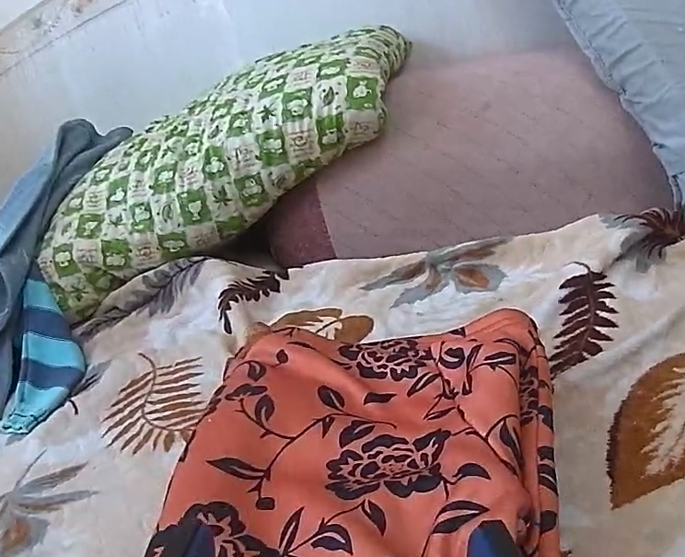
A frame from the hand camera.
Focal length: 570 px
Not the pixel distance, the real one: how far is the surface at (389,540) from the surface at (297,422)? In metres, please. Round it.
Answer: around 0.12 m
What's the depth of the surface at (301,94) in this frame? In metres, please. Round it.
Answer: around 0.66 m
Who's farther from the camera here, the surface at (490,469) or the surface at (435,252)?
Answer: the surface at (435,252)
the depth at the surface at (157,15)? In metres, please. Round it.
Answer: around 0.96 m
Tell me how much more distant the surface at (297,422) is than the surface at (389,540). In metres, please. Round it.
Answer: around 0.10 m
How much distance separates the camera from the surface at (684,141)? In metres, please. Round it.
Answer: around 0.50 m
